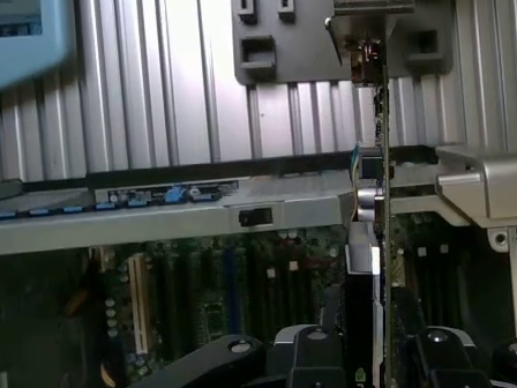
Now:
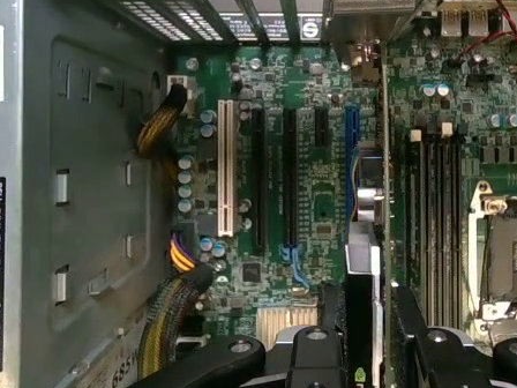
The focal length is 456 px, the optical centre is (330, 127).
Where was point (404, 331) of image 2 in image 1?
on the gripper
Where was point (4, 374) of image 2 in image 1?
out of view
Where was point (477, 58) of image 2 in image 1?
hidden
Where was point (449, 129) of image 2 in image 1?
[294, 265]
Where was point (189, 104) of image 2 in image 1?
[107, 264]
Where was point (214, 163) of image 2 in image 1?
[131, 300]
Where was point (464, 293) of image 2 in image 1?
hidden
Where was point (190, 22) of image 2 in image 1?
hidden
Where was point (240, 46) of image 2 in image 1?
hidden
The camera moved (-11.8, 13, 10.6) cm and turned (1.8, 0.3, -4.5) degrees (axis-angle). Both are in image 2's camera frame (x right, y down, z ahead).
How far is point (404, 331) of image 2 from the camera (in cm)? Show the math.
Match in image 1: it moves with the camera, so can't triangulate
Depth ≈ 11.2 cm
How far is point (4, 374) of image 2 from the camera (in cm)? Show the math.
Match in image 1: out of view, so can't triangulate
Depth ≈ 14.9 cm
